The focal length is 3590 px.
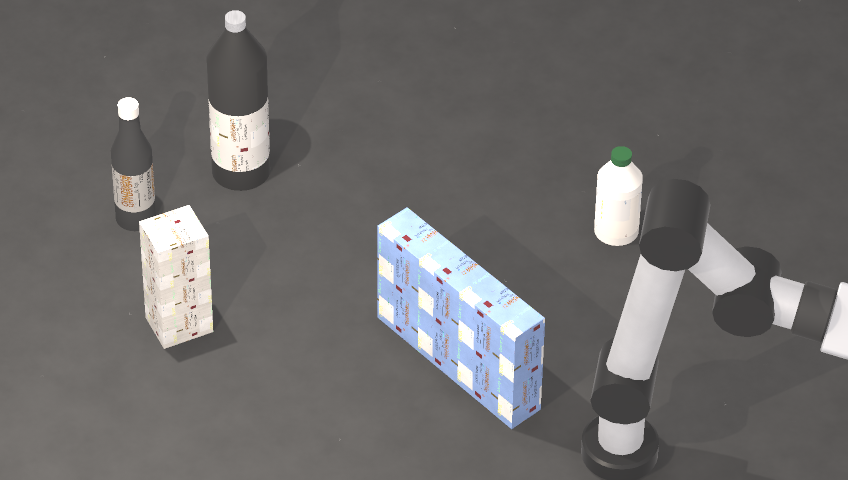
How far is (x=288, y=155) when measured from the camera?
5.425m

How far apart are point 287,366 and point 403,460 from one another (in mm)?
242

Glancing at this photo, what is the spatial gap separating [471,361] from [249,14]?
0.871 meters

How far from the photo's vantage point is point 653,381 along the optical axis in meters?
4.894

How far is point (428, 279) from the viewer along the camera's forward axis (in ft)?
16.466

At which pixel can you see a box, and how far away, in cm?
(460, 317), 500.1 cm

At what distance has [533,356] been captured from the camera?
4973 mm

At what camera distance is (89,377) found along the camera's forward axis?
510.9cm

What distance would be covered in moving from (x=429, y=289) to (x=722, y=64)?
78.7 cm

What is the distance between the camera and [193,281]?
507.8 centimetres

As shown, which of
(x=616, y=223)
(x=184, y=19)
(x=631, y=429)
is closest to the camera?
(x=631, y=429)

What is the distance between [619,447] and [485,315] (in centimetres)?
26.1

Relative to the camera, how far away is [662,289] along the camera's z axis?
472.1cm

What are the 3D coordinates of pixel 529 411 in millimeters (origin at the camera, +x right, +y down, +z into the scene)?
(149, 242, 5053)

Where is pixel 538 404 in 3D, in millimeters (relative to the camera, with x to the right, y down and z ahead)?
(162, 232, 5060)

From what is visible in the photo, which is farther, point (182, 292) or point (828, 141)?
point (828, 141)

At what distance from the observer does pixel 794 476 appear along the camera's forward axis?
4.992 metres

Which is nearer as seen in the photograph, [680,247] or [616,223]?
[680,247]
